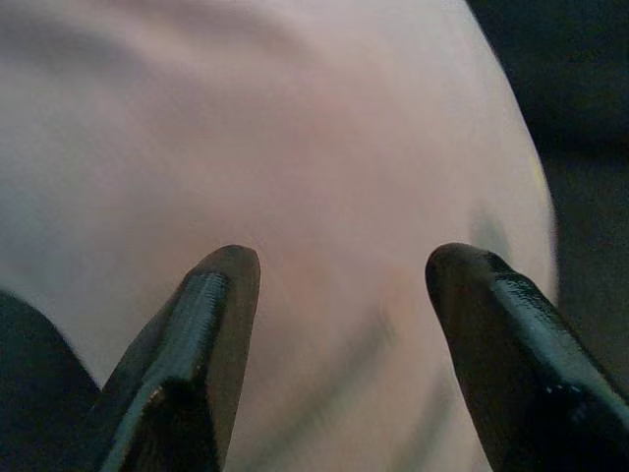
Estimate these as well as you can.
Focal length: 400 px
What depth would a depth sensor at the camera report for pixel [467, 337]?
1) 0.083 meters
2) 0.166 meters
1
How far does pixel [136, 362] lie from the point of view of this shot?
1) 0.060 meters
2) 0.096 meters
1
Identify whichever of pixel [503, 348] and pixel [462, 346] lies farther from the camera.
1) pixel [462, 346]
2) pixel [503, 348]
1
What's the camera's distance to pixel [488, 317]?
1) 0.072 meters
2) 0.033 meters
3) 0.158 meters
1
